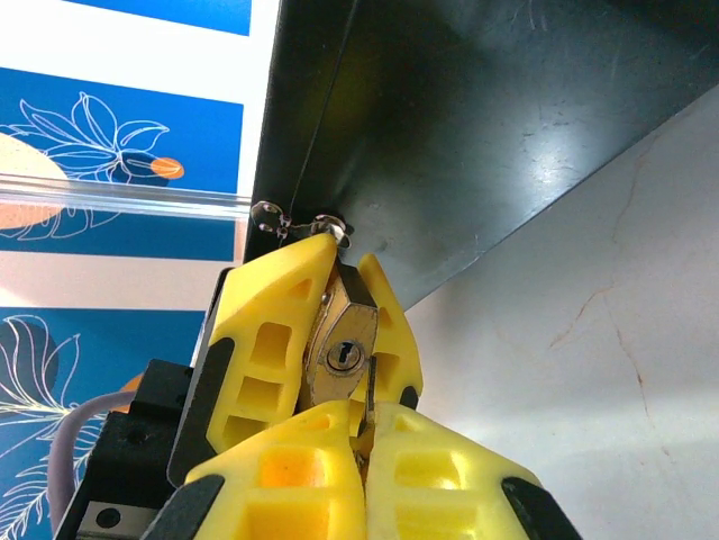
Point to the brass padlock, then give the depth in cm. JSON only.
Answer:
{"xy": [343, 339], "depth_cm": 10.4}

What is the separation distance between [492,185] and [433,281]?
8.0 cm

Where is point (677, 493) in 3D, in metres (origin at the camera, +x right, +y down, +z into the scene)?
(0.099, 0.069, 0.136)

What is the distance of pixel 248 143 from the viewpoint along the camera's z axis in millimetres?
800

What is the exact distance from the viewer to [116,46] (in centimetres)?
61.2

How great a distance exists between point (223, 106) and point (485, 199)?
0.68m

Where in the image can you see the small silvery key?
(370, 394)

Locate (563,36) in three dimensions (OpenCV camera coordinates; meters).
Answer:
(0.042, -0.047, 0.089)

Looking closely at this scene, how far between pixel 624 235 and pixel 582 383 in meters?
0.06

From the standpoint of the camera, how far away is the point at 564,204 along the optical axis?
18.9cm

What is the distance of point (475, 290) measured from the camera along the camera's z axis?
0.26m

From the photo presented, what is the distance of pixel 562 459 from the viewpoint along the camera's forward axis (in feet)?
0.60

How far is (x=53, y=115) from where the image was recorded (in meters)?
0.70

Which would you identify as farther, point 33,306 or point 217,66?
point 33,306

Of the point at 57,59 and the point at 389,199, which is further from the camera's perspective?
the point at 57,59

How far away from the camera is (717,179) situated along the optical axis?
12.9 centimetres

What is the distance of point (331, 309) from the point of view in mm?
106

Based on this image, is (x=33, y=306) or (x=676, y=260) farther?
(x=33, y=306)

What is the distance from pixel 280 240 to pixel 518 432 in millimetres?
144
